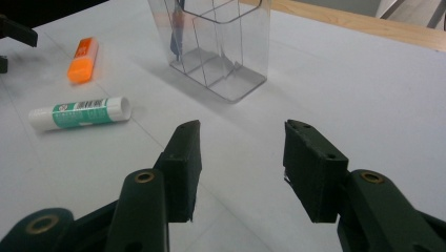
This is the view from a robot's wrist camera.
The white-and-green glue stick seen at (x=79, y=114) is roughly 2.5 centimetres across.
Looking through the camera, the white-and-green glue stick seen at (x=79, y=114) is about 22.8 centimetres away.
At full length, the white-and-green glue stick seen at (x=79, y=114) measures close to 9.9 centimetres.
